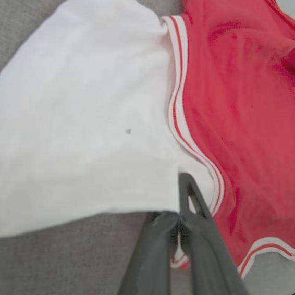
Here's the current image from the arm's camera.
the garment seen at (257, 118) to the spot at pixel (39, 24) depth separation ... 0.108 m
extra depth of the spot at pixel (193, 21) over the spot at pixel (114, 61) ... 0.043 m
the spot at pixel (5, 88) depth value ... 0.112 m
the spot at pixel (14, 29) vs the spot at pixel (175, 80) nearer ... the spot at pixel (14, 29)
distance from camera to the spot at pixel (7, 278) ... 0.112 m
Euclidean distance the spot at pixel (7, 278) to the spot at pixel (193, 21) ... 0.192 m
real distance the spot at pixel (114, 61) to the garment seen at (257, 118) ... 0.154 m
